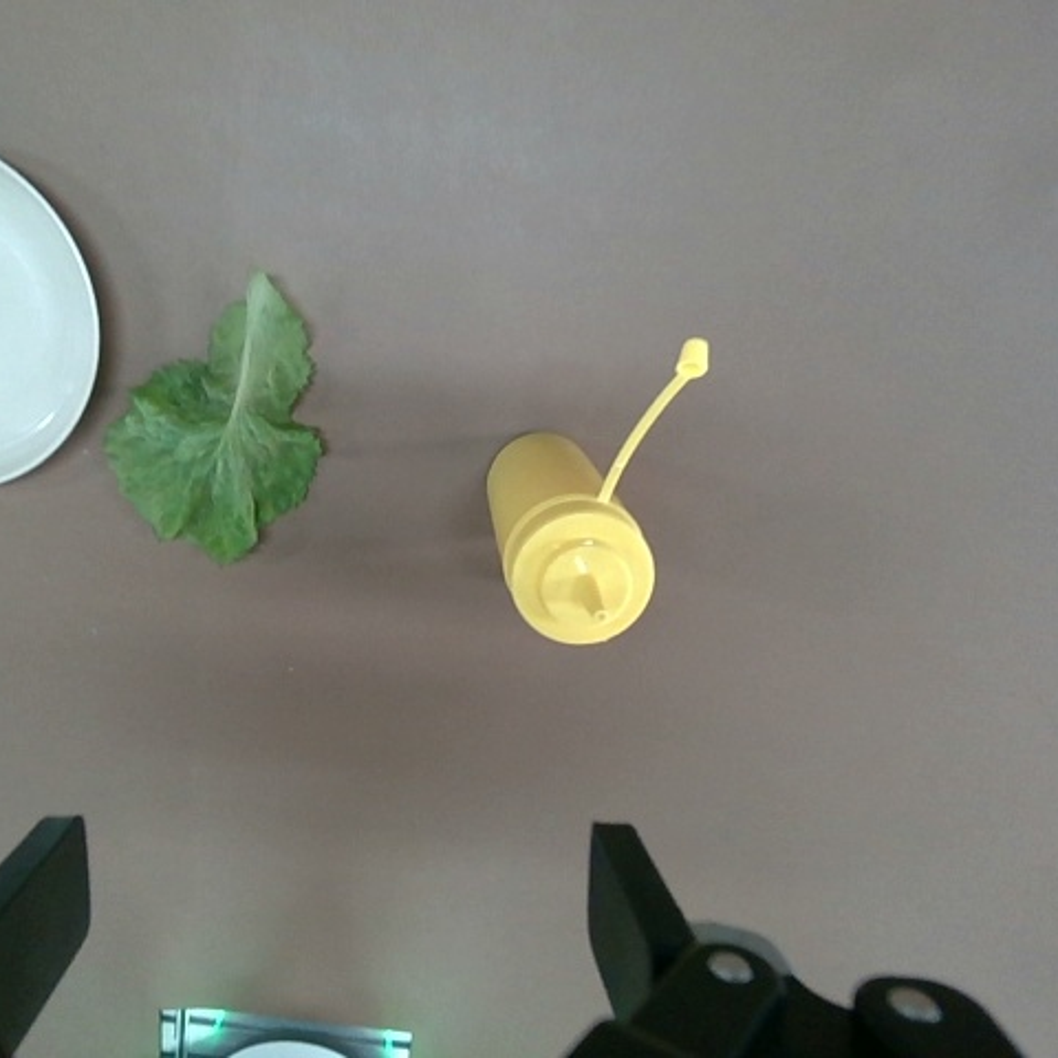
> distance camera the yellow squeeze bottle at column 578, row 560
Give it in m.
About 0.356 m.
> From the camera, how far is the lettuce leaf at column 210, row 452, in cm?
About 50.6 cm.
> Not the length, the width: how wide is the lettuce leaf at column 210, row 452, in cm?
About 14.3 cm.
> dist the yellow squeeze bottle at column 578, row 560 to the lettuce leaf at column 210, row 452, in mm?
About 247 mm.
